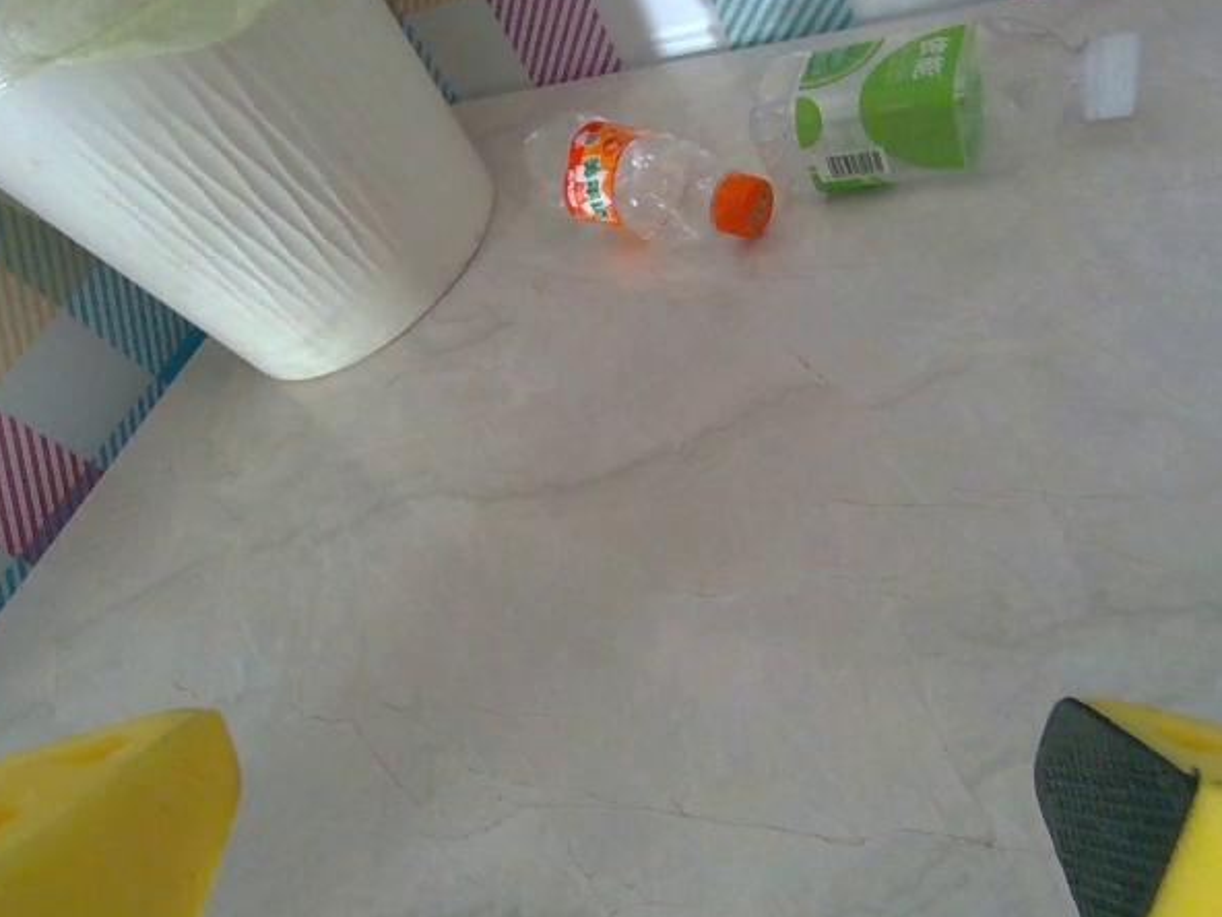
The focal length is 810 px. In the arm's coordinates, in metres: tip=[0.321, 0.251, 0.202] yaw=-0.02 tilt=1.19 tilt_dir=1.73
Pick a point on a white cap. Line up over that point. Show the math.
White cap: at (1113, 56)
Spot straight below the gripper: below the image
Offset right in the image ≈ 0.154 m
Offset up in the image ≈ 0.293 m
Image right, in the arm's axes = (cos(yaw), sin(yaw)) = (cos(-0.02), sin(-0.02)) = (1.000, -0.020)
Image up, in the arm's axes = (-sin(yaw), cos(yaw)) = (0.020, 1.000)
Move = offset right × image right + offset up × image up = 0.154 × (1.000, -0.020) + 0.293 × (0.020, 1.000) = (0.160, 0.290) m
New position = tip + move = (0.321, 0.251) + (0.160, 0.290) = (0.481, 0.541) m
Length of the move = √(0.160² + 0.290²) = 0.331 m
Lined up before moving (within 0.02 m)? 0.331 ≥ 0.02, so no
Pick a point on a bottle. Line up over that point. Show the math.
Bottle: at (655, 184)
Spot straight below the gripper: below the image
Offset right in the image ≈ -0.047 m
Offset up in the image ≈ 0.333 m
Image right, in the arm's axes = (cos(yaw), sin(yaw)) = (cos(-0.02), sin(-0.02)) = (1.000, -0.020)
Image up, in the arm's axes = (-sin(yaw), cos(yaw)) = (0.020, 1.000)
Move = offset right × image right + offset up × image up = -0.047 × (1.000, -0.020) + 0.333 × (0.020, 1.000) = (-0.040, 0.334) m
New position = tip + move = (0.321, 0.251) + (-0.040, 0.334) = (0.281, 0.585) m
Length of the move = √((-0.040)² + 0.334²) = 0.336 m
Lined up before moving (within 0.02 m)? 0.336 ≥ 0.02, so no
